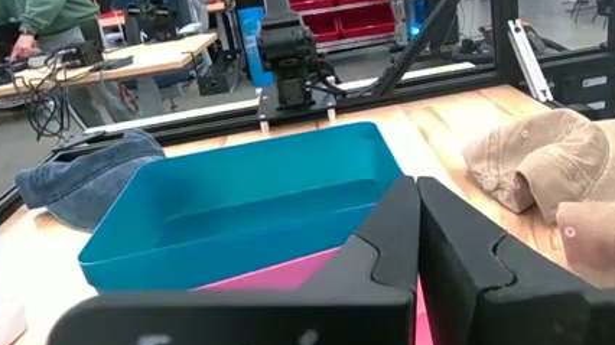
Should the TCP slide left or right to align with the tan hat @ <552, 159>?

Right

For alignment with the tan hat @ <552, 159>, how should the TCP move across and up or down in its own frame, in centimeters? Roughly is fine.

14 cm right; 11 cm down

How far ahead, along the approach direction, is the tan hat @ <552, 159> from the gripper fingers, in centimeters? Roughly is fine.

27 cm

